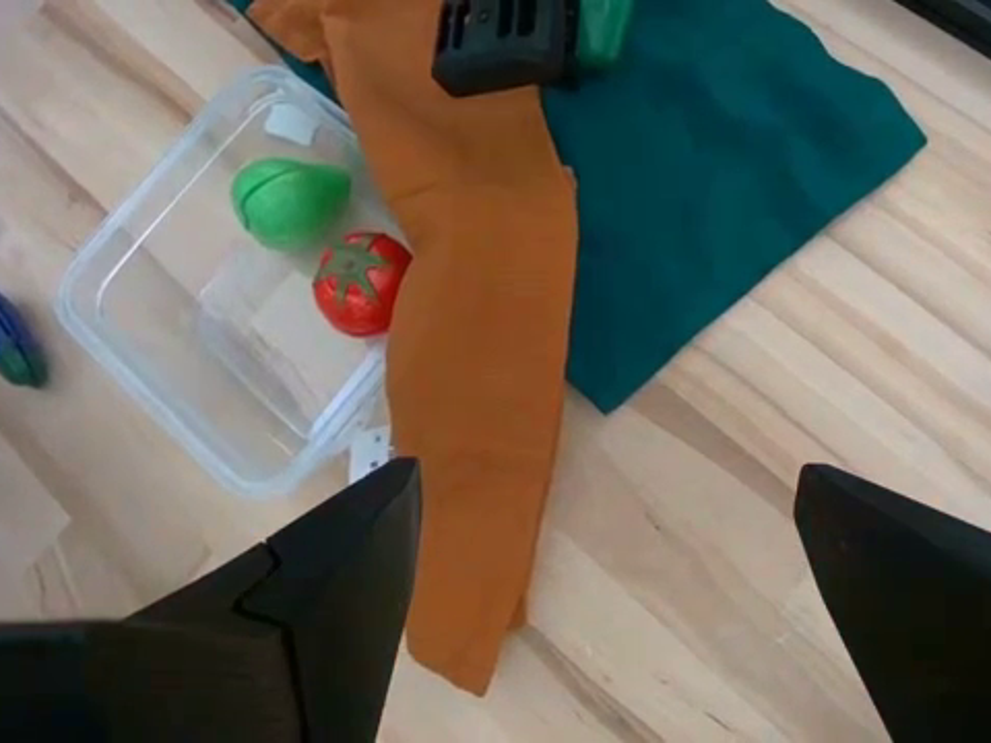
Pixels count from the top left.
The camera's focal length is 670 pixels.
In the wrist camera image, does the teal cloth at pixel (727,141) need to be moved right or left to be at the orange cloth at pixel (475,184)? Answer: left
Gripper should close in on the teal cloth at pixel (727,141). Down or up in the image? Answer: up
